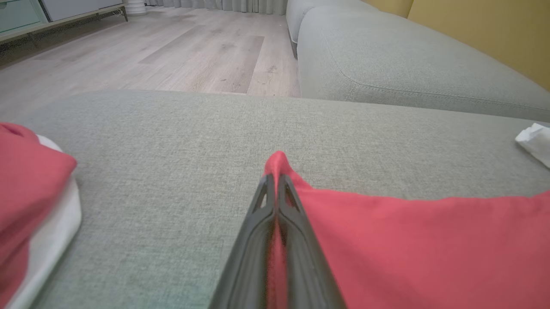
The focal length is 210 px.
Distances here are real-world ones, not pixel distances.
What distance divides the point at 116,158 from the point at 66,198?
44 mm

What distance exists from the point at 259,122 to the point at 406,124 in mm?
151

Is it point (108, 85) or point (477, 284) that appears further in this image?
point (108, 85)

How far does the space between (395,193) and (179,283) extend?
0.436 ft

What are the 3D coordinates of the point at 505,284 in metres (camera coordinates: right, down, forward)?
(0.113, 0.059, 0.095)

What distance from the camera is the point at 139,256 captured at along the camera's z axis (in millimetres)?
100

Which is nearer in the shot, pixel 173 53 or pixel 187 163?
pixel 187 163

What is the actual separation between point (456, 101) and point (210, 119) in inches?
18.59

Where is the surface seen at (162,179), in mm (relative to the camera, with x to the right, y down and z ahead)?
(-74, 10, 138)

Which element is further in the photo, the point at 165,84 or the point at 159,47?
the point at 159,47

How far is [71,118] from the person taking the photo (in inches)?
7.85

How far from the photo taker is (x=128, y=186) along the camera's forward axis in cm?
13.2

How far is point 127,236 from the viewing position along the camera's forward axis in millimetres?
108

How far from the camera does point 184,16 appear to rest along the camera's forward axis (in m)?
2.370

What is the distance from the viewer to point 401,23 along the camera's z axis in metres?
0.796

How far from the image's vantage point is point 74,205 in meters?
0.114

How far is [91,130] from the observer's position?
182 mm

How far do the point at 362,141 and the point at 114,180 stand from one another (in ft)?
0.616

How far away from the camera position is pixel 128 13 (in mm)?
2246

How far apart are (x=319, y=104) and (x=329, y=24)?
677 mm

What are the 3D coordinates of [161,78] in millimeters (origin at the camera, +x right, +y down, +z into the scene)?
(-609, -459, 1114)

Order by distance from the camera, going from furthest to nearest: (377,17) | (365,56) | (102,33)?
(102,33), (377,17), (365,56)

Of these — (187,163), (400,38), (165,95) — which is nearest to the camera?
(187,163)
